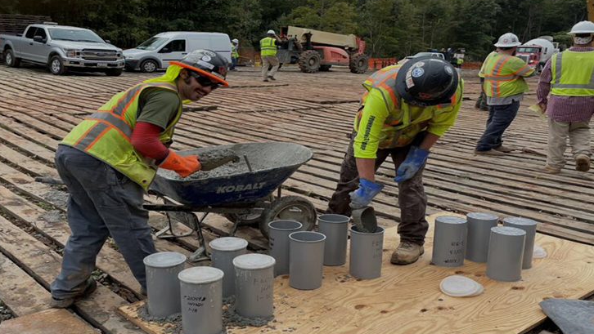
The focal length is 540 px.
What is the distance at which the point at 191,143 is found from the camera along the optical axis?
273 inches

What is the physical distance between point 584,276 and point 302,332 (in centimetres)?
184

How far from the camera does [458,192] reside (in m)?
5.22

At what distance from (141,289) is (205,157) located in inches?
45.4

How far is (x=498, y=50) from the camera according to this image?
709 centimetres

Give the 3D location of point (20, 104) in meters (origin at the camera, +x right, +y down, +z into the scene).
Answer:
(-4.83, -1.10, 9.10)

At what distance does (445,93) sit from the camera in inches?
114

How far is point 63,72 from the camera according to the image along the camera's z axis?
13499 mm

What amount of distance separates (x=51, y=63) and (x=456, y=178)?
11704 mm

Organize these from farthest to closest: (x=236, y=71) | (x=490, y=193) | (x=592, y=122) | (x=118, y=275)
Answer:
(x=236, y=71) → (x=592, y=122) → (x=490, y=193) → (x=118, y=275)

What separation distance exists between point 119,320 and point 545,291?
2300 mm

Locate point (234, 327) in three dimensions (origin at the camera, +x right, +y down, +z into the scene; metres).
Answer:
(-0.30, 0.77, 2.57)

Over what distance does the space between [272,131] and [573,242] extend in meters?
4.77

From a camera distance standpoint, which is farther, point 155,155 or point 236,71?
point 236,71

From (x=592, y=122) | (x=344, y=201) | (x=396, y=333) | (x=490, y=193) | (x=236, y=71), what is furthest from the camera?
(x=236, y=71)

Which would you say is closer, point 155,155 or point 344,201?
point 155,155

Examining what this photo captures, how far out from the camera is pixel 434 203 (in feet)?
15.8

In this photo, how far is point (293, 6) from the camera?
52308 mm

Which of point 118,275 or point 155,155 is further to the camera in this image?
point 118,275

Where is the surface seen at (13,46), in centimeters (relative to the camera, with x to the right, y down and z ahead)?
(-811, -344, 1489)

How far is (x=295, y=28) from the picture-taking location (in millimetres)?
22586

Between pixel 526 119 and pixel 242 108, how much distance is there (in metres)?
5.53

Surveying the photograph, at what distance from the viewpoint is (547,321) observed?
111 inches
